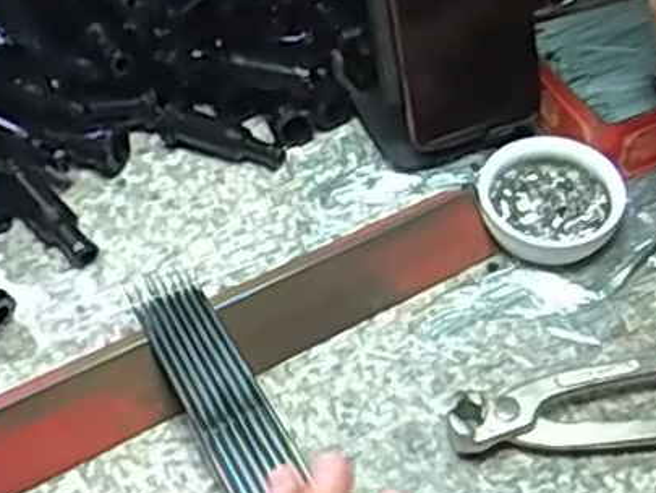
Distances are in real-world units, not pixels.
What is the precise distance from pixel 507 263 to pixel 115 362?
18.9cm

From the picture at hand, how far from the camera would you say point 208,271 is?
1.697ft

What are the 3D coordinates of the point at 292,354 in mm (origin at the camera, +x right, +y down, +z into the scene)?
(-15, 49, 481)

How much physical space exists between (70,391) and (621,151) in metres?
0.29

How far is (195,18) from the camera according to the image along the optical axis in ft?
1.86

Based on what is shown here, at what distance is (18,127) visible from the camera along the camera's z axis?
0.55 meters

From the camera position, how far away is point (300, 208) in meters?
0.54

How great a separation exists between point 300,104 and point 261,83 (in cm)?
2.8

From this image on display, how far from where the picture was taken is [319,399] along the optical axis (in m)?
0.47

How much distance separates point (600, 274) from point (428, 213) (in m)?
0.09

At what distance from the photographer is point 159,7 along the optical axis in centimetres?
55.6

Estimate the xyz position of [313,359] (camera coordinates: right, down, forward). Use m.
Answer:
(-0.005, 0.052, 0.479)

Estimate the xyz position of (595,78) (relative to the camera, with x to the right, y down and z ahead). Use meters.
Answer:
(0.147, -0.092, 0.542)

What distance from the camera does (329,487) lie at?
1.112 ft

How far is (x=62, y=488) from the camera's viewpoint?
44.7 cm

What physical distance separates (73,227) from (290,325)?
125 mm

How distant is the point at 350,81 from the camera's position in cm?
58.5

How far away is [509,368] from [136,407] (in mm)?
165
